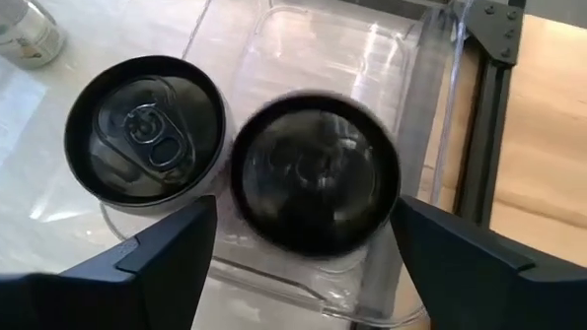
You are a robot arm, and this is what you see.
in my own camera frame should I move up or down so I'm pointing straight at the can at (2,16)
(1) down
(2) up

(2)

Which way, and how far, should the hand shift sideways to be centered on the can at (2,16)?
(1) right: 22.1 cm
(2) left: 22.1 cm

(2)

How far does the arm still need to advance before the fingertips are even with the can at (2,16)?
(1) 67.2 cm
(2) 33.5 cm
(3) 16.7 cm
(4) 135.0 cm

(3)

